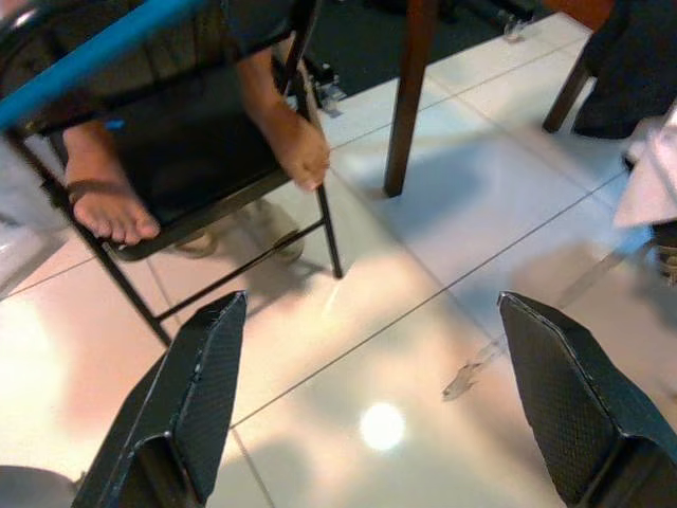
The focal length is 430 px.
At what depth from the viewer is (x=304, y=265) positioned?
3.346 feet

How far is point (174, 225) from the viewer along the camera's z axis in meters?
0.690

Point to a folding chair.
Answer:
[211,200]

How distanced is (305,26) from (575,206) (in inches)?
34.24

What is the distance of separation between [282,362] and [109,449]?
0.830 meters

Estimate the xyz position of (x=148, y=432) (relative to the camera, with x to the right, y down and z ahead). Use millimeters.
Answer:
(-29, 28, 66)

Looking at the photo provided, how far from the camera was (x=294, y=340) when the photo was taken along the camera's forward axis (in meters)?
0.899

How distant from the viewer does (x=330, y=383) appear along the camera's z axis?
84.2 cm

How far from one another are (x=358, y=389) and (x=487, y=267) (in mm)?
432

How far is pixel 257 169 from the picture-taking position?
0.748 metres

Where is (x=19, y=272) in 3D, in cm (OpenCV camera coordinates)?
(-77.8, 6.1, 105.4)

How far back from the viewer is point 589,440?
0.073 meters

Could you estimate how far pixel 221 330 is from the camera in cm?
9.0

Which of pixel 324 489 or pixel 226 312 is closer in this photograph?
pixel 226 312

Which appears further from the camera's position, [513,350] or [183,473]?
[513,350]

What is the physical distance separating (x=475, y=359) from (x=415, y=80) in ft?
1.982

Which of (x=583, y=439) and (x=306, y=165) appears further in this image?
(x=306, y=165)

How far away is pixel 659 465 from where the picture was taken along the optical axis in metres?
0.062
